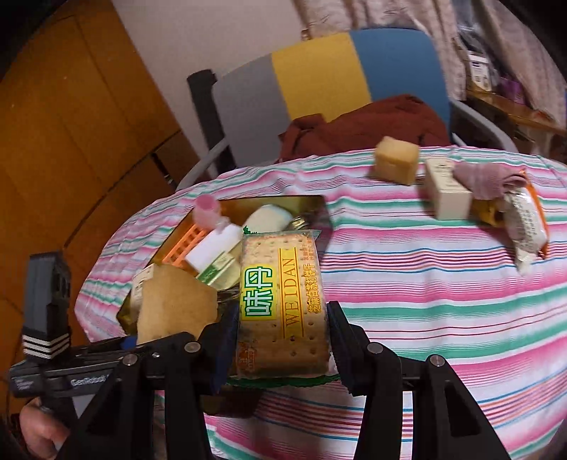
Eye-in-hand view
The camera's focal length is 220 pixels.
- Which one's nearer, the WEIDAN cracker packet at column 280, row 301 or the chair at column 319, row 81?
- The WEIDAN cracker packet
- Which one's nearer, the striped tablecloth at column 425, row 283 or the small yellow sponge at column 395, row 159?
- The striped tablecloth
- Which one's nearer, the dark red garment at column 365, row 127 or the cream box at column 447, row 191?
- The cream box
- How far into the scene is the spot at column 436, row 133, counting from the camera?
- 564 millimetres
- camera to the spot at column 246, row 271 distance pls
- 131 millimetres
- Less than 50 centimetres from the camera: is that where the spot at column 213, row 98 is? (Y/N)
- N
